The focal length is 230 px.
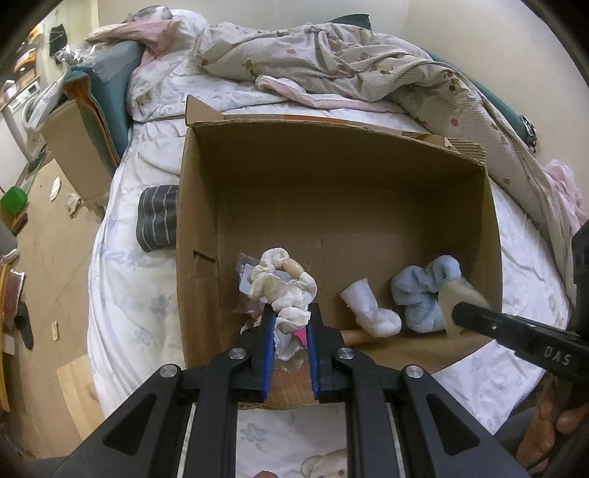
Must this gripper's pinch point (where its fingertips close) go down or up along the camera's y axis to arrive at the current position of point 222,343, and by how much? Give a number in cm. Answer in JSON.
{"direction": "down", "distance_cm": 5.5}

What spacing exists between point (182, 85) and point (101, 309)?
0.65 meters

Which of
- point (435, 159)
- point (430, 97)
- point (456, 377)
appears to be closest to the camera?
point (435, 159)

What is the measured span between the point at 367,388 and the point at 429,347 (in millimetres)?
167

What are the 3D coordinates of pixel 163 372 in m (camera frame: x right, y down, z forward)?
(-0.047, 0.044, 0.064)

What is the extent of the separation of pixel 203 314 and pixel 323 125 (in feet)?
0.52

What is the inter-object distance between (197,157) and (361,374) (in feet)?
0.52

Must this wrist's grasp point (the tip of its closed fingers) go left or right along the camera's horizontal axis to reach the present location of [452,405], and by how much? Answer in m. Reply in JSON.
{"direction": "right", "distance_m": 0.050}

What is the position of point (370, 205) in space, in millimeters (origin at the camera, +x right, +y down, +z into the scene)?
(91, -52, 248)

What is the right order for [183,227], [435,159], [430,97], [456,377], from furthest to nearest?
[430,97], [456,377], [435,159], [183,227]

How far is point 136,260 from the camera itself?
230 mm

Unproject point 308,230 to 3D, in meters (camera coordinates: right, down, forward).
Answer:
(0.017, -0.020, 0.234)

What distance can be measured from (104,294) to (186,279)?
189mm

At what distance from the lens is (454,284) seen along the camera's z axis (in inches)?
5.85

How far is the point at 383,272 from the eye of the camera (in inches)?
9.41

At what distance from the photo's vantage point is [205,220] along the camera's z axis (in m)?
0.17

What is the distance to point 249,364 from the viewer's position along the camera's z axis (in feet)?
0.25

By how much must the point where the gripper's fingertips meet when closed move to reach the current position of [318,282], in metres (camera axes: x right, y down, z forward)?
(0.027, -0.001, 0.097)

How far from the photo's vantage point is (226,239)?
0.22 meters

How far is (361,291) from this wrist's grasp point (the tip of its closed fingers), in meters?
0.11

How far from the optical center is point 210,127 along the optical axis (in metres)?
0.13

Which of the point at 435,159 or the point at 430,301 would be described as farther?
the point at 430,301

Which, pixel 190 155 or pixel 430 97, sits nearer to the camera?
pixel 190 155

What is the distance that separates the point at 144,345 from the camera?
0.615ft

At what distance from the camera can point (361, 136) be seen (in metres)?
0.15

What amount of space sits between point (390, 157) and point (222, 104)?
429mm

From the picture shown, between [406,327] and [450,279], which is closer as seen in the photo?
[450,279]
